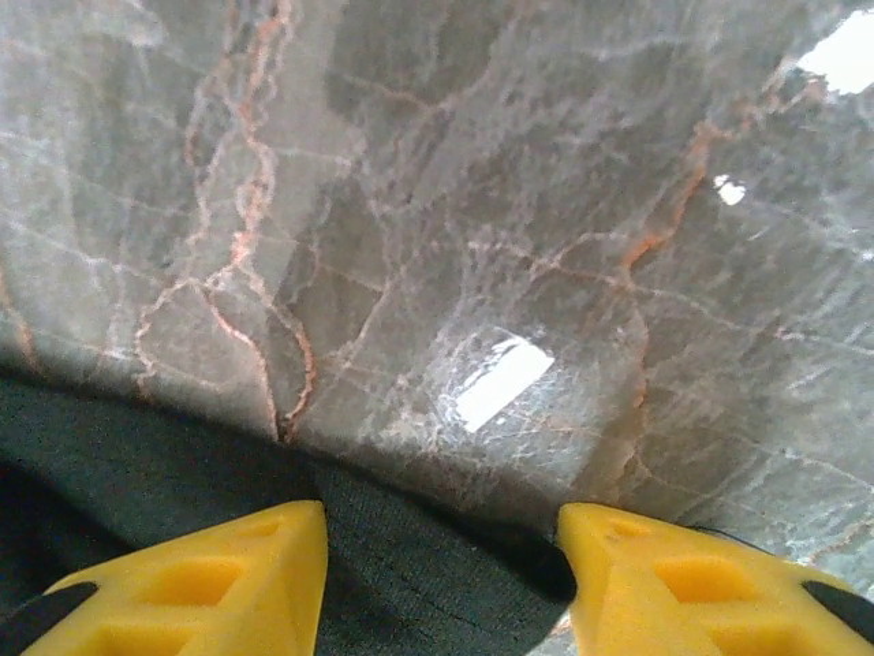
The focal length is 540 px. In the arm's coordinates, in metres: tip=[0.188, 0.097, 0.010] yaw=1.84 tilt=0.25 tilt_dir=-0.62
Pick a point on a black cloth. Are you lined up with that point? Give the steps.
Black cloth: pixel (104, 479)
Where the gripper would land: (444, 524)
Error right in the image ≈ -0.059 m
Error up in the image ≈ 0.009 m
Image right, in the arm's axes = (cos(yaw), sin(yaw)) = (cos(1.84), sin(1.84)) = (-0.266, 0.964)
Image up, in the arm's axes = (-sin(yaw), cos(yaw)) = (-0.964, -0.266)
Move = error right × image right + error up × image up = -0.059 × (-0.266, 0.964) + 0.009 × (-0.964, -0.266) = (0.007, -0.059) m
Goal = tip + move = (0.188, 0.097) + (0.007, -0.059) = (0.195, 0.038) m
Distance to move = √(0.007² + (-0.059)²) = 0.059 m
Lined up (within 0.02 m)? 0.059 ≥ 0.02, so no
